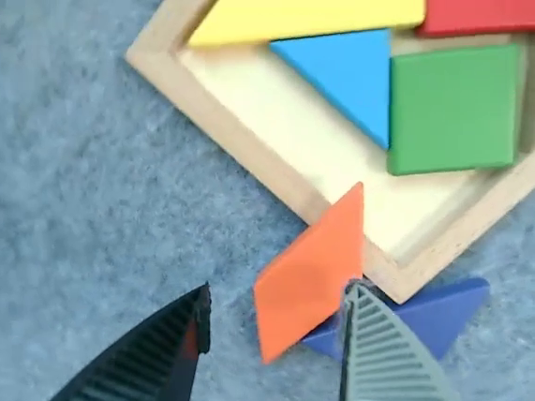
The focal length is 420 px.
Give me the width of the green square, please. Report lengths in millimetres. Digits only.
35
